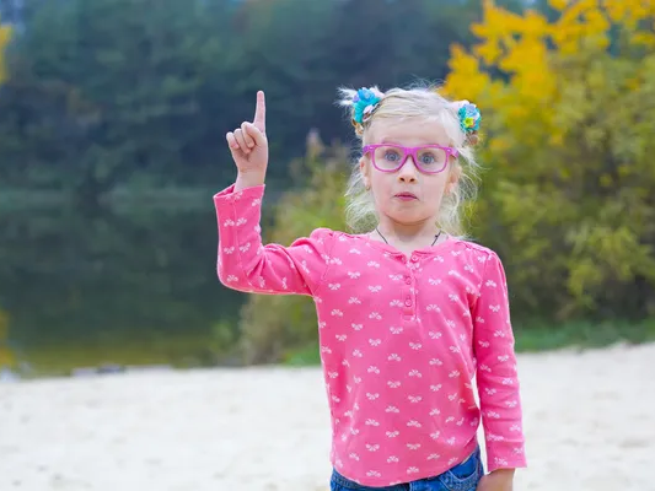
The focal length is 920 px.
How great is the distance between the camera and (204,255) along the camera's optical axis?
19056mm

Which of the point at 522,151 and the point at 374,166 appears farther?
the point at 522,151

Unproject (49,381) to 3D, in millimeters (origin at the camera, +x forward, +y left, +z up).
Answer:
(7699, 2333, -1141)

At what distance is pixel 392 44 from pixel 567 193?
1248 inches

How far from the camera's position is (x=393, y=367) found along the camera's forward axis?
183 centimetres

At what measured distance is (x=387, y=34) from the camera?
3971 centimetres

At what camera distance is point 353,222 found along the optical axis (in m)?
2.20

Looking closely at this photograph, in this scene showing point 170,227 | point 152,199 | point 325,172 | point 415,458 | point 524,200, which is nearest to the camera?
point 415,458

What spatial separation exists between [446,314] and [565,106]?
6.77 m

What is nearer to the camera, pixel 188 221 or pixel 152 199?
pixel 188 221

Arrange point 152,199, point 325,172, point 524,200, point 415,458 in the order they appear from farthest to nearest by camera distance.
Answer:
point 152,199 > point 325,172 > point 524,200 > point 415,458

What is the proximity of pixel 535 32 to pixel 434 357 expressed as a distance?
8026 millimetres

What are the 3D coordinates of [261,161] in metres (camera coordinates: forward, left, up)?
(1.79, 0.13, 0.16)

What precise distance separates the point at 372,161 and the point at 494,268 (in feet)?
1.13

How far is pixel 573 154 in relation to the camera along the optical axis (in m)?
8.51

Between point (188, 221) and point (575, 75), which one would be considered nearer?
point (575, 75)

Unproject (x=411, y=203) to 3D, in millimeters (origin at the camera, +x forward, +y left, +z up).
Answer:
(1915, -175, 89)

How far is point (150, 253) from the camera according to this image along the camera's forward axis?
19732 millimetres

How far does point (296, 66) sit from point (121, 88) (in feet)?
25.8

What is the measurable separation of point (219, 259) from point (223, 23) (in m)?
46.2

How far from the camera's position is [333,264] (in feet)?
6.19

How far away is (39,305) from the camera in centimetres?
1376

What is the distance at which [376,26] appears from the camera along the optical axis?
4034cm
